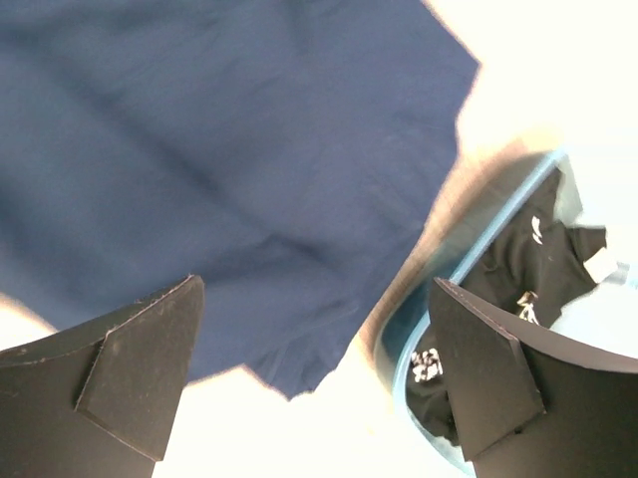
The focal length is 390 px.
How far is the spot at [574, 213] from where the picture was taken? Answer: Approx. 49.6 centimeters
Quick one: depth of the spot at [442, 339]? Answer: Approx. 13.3 centimeters
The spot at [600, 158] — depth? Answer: Approx. 46.6 centimeters
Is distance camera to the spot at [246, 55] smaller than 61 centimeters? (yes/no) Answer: Yes
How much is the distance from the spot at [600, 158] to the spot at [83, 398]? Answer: Approx. 56.3 centimeters
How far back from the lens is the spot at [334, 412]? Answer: Approx. 37.4 centimeters
